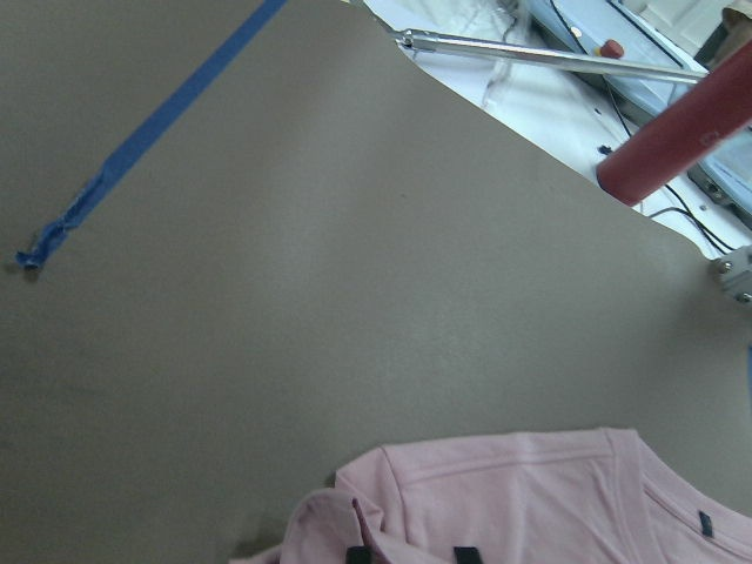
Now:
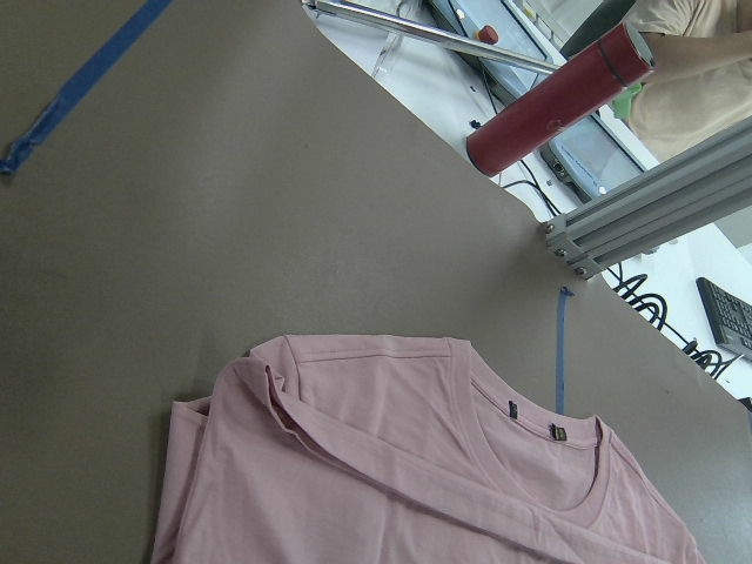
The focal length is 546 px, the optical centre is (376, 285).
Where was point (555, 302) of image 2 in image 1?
[744, 364]
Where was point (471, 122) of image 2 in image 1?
[600, 148]
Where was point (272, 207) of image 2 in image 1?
[361, 275]
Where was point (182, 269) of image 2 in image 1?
[247, 368]
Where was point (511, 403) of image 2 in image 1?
[702, 515]
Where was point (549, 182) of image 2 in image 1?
[703, 207]
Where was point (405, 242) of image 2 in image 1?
[536, 303]
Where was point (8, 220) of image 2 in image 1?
[31, 325]
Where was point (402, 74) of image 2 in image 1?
[514, 105]
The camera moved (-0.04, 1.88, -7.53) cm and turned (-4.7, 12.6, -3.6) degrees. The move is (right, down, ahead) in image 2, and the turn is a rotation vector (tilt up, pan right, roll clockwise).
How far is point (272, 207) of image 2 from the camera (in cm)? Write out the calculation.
In image 1: (361, 275)
Lens distortion: small
Corrected for the turn = (361, 275) rotated by (4.7, -12.6, 3.6) degrees = (240, 224)
Parallax in x = 240 - 272 = -32 px
Pixels from centre = 240 - 376 = -136 px
Depth = (focal length * move right - pixels from centre * move ahead) / parallax = (546 * (-0.04) - (-136) * (-7.53)) / (-32) = (-21.84 - 1024.08) / (-32) = -1045.92 / (-32) = 32.7 cm
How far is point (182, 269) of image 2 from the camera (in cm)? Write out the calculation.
In image 1: (247, 368)
Lens distortion: small
Corrected for the turn = (247, 368) rotated by (4.7, -12.6, 3.6) degrees = (109, 315)
Parallax in x = 109 - 182 = -73 px
Pixels from centre = 109 - 376 = -267 px
Depth = (focal length * move right - pixels from centre * move ahead) / parallax = (546 * (-0.04) - (-267) * (-7.53)) / (-73) = (-21.84 - 2010.51) / (-73) = -2032.35 / (-73) = 27.8 cm
